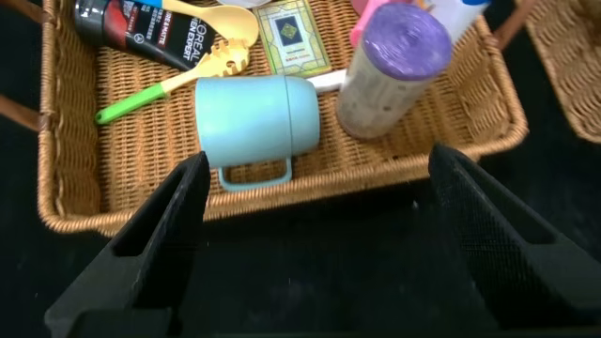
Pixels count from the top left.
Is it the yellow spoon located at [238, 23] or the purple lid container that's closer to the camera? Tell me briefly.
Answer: The purple lid container is closer.
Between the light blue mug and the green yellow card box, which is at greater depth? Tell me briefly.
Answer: The green yellow card box sits farther back.
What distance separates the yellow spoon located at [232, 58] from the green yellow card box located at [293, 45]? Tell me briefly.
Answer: ~7.1cm
